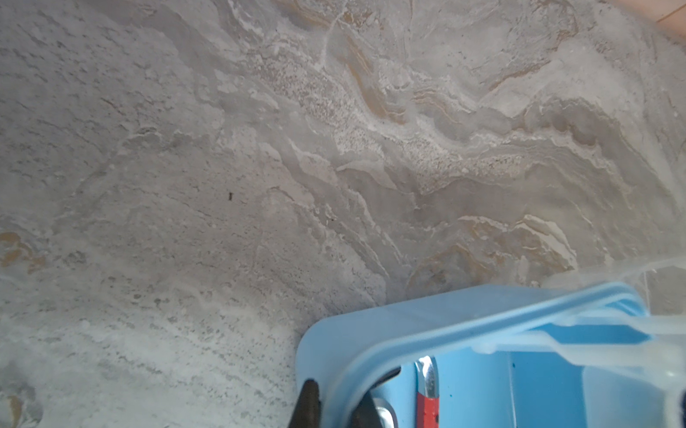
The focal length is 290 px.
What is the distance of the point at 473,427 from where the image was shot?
17.4cm

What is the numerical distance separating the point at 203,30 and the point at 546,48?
242 millimetres

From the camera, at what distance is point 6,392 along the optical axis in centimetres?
10.6

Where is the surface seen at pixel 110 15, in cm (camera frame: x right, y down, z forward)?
(-10.5, -8.4, 13.3)

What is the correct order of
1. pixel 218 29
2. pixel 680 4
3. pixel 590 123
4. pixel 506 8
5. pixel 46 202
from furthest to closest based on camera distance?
pixel 680 4
pixel 590 123
pixel 506 8
pixel 218 29
pixel 46 202

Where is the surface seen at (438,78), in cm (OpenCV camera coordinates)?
(6.1, -8.1, 19.5)

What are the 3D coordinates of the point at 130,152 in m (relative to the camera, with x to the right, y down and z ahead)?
(-0.096, -0.025, 0.130)

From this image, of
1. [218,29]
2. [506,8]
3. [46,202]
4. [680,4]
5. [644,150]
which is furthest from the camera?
[680,4]

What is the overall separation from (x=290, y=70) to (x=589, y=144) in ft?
0.788

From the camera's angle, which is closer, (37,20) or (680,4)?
(37,20)

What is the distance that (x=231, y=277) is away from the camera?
139 mm

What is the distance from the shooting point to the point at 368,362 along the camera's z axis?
8.4 cm

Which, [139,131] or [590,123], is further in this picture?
[590,123]

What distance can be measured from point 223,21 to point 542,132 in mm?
224

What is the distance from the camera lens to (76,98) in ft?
0.410

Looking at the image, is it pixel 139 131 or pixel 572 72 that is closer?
pixel 139 131

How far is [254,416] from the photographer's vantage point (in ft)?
0.446

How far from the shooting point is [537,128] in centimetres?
22.3

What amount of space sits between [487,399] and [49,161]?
25.7cm

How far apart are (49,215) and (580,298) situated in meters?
0.222

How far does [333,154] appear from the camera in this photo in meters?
0.164

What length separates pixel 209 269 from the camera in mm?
136
